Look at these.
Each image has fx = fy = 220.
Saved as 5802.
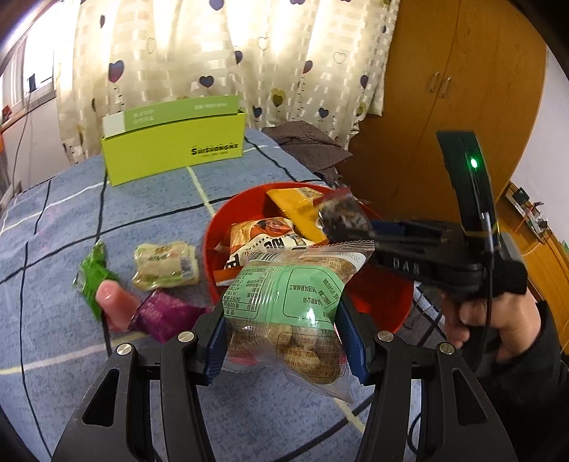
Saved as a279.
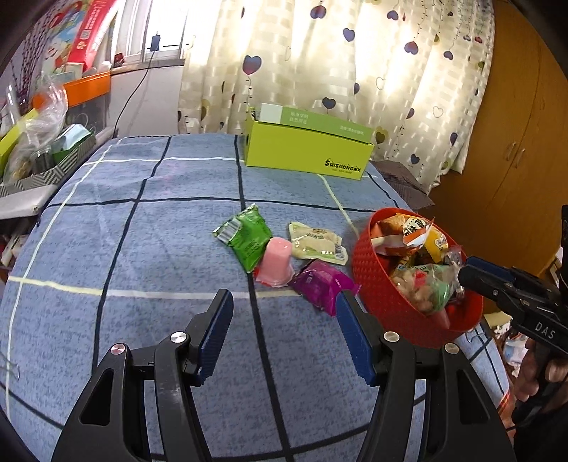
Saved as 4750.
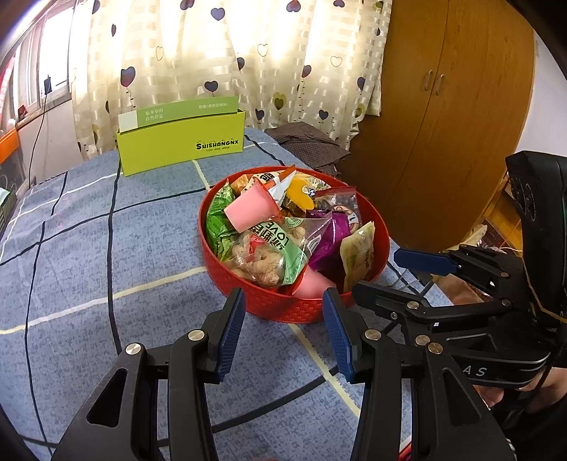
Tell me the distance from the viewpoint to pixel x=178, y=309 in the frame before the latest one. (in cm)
around 18.4 centimetres
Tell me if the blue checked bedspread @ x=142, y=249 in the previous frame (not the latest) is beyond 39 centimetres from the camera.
no
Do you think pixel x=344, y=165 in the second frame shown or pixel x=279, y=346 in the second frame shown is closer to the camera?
pixel x=279, y=346 in the second frame shown
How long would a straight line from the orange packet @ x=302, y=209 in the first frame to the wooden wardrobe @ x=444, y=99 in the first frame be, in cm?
around 82.7 centimetres
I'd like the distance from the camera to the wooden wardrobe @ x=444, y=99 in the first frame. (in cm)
around 53.0 centimetres
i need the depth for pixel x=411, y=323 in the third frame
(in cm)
around 9.3 centimetres
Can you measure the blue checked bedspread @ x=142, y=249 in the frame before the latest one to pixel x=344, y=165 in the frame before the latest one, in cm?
around 42.1 centimetres
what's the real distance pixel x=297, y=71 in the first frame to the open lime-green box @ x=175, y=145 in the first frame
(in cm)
around 58.3 centimetres
